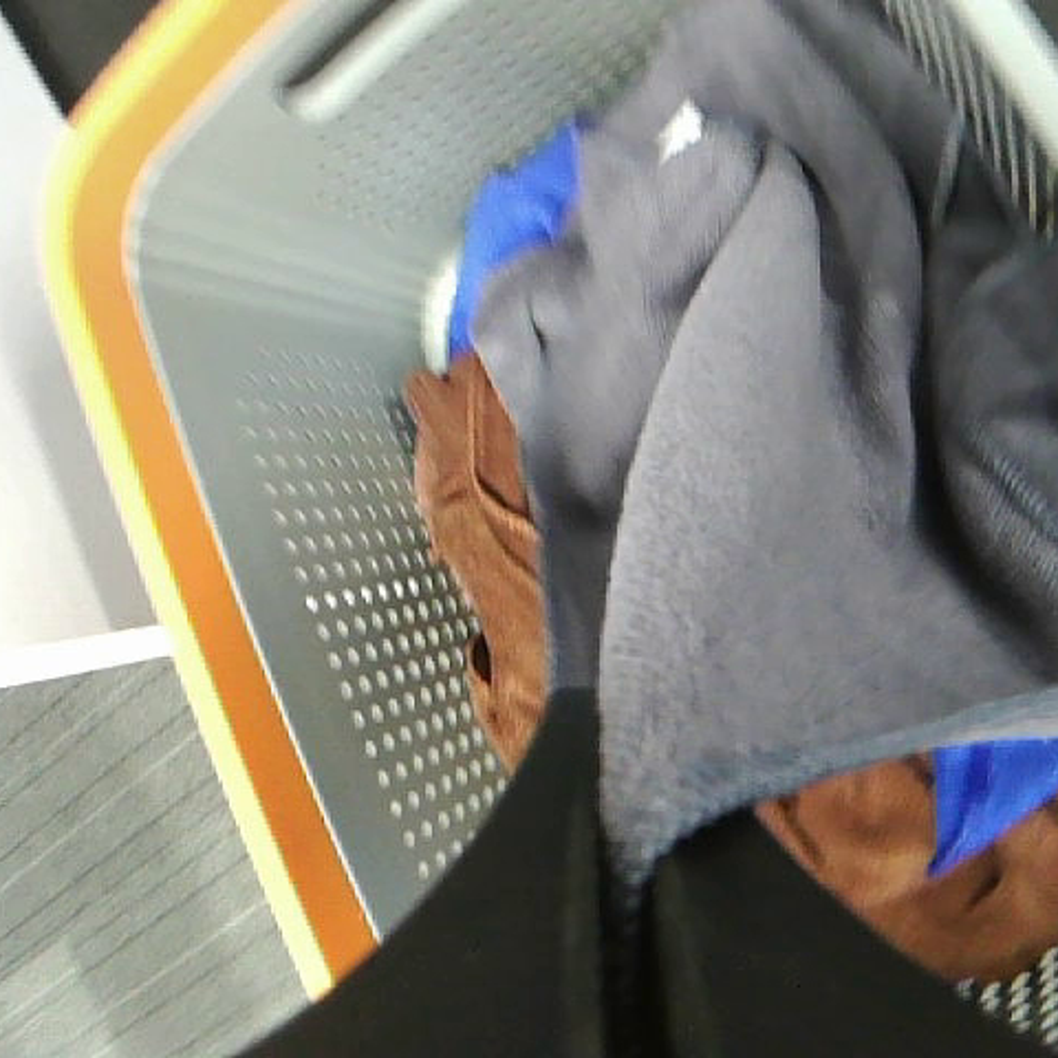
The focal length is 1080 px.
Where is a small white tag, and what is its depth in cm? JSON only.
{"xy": [677, 133], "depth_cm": 34.4}
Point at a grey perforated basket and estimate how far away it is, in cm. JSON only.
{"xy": [278, 441], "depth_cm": 38.5}
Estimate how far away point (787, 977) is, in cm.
6.7
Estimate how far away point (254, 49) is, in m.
0.310
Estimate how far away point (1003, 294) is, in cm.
29.8
